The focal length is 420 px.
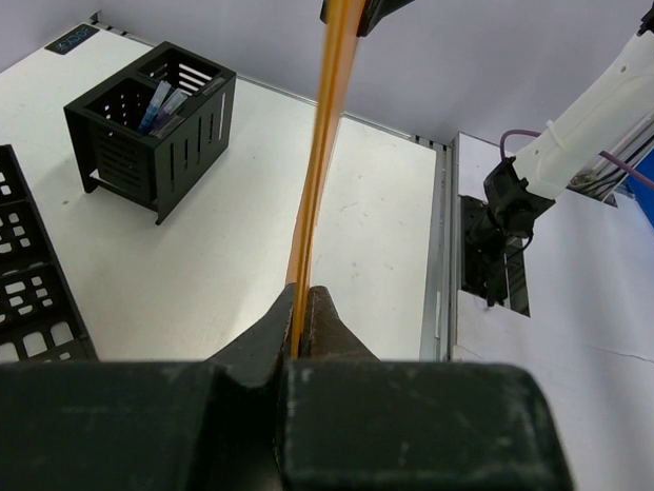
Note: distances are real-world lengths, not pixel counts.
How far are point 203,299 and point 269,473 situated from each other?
43.6 cm

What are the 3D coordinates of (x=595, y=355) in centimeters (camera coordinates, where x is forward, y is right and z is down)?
(59.4, 38.8, 15.9)

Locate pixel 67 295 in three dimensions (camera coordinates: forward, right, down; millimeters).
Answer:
(353, -225, 43)

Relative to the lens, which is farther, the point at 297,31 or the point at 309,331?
the point at 297,31

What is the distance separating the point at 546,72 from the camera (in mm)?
724

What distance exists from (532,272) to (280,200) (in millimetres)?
416

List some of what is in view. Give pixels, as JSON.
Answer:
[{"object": "folder", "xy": [322, 150]}]

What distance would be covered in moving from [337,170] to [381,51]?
9.79 inches

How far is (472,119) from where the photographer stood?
81.7 cm

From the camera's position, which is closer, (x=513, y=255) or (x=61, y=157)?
(x=61, y=157)

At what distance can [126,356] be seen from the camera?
0.421 m

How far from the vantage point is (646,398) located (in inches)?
22.47

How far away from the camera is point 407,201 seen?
0.683 m

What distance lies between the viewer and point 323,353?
0.084 meters

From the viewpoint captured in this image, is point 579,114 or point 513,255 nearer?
point 579,114

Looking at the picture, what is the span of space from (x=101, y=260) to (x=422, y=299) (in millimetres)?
410

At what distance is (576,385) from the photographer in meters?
0.554

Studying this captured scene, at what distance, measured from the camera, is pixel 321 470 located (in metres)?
0.029
